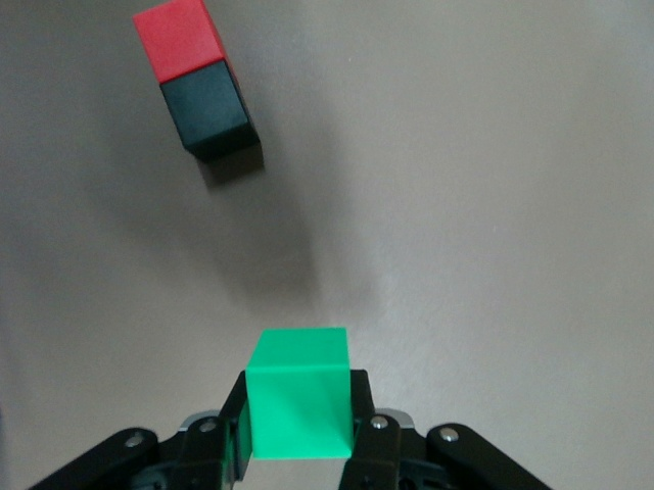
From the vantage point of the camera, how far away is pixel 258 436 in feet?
0.430

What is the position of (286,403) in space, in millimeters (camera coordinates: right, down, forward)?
(-14, 52, 131)

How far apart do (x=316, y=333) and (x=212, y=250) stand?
9.7cm

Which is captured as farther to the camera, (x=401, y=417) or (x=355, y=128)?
(x=355, y=128)

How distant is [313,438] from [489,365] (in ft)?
0.482

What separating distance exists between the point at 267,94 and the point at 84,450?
0.766 feet

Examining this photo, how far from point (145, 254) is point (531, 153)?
0.767ft

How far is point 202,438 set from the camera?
0.109 metres

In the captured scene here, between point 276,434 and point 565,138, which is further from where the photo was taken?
point 565,138

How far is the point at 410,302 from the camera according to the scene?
234mm

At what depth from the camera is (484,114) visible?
0.231 metres

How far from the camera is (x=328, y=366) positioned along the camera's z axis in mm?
130

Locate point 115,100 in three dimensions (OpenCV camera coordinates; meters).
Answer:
(-0.122, -0.083, 0.223)

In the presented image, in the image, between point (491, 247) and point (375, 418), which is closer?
point (375, 418)

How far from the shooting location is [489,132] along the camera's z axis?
232 mm

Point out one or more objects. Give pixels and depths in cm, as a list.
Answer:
- green cube (298,392): 13.1 cm
- black cube (209,111): 18.9 cm
- red cube (182,39): 18.8 cm

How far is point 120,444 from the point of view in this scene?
106mm

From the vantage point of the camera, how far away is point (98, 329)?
227 millimetres
